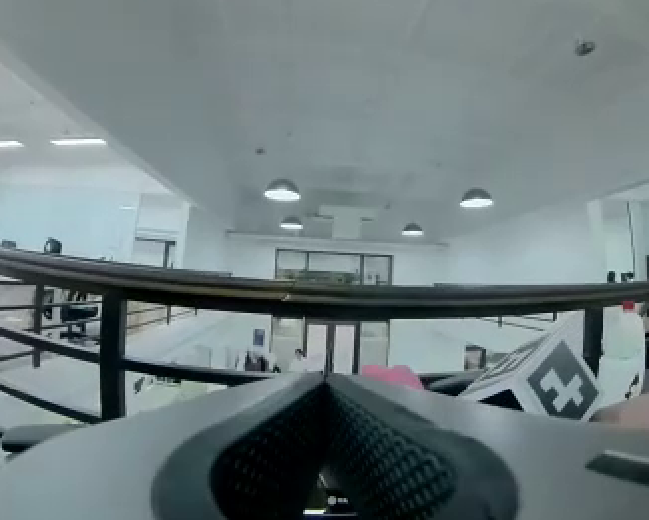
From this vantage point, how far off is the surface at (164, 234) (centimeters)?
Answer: approx. 516.9 centimeters
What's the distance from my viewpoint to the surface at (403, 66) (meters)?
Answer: approx. 3.182 meters
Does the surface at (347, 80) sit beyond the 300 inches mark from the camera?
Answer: nope
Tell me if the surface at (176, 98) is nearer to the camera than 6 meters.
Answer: yep
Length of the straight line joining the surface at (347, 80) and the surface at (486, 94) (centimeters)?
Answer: approx. 196.3 centimeters
